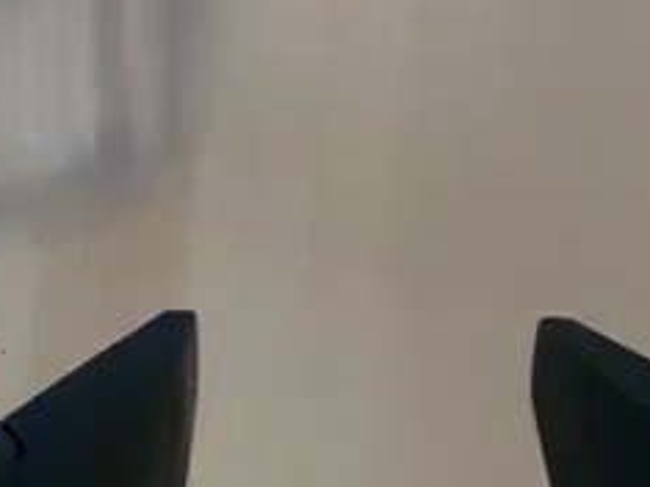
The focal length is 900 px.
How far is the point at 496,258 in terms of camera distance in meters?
0.30

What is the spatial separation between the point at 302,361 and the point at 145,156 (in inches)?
3.36

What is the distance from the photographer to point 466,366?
0.30 metres

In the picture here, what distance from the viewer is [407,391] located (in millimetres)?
301

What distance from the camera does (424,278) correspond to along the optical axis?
29.7 cm

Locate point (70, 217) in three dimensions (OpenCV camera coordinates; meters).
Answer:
(-0.085, -0.009, 0.294)

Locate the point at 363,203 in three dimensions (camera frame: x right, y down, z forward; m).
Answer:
(0.012, -0.013, 0.294)

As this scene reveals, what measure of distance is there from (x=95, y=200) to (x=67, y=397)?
0.729 feet

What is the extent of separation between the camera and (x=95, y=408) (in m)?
0.08

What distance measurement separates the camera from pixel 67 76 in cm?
28.9

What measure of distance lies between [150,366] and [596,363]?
44 millimetres

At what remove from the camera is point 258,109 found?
0.29 m

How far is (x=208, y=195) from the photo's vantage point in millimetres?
293

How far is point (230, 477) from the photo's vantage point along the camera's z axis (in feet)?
1.00

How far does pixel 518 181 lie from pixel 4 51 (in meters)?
0.17

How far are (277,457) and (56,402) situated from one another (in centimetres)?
23.2

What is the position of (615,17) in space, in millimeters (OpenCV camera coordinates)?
(92, -72, 287)

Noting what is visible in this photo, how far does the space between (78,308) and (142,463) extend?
0.746 feet
